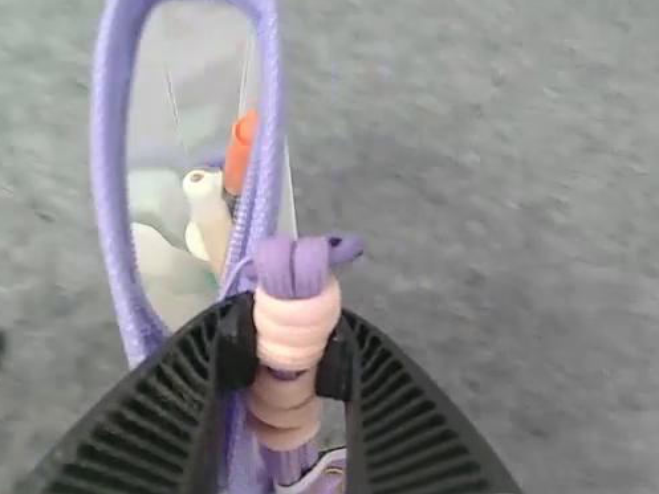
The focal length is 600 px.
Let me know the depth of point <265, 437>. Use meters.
0.131m
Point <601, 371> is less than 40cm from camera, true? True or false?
true
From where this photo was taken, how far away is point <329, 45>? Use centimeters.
31.1cm
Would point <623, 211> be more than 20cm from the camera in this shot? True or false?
true
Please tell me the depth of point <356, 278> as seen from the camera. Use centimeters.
29.1cm
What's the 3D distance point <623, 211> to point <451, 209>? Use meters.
0.091m
